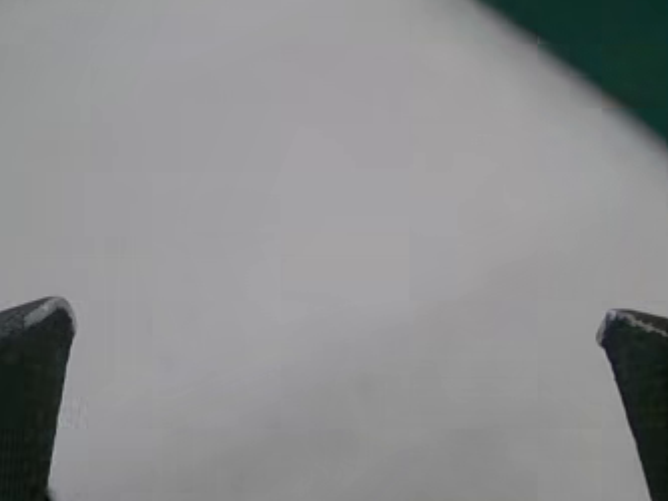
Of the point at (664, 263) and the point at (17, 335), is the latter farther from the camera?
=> no
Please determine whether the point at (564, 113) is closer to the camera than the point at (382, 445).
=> no
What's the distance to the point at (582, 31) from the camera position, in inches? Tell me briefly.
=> The distance from the camera to the point at (582, 31) is 10.1 inches.
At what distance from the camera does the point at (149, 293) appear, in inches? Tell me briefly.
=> In this image, the depth of the point at (149, 293) is roughly 9.0 inches.
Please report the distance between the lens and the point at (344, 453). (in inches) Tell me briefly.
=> The z-distance from the camera to the point at (344, 453) is 7.9 inches.
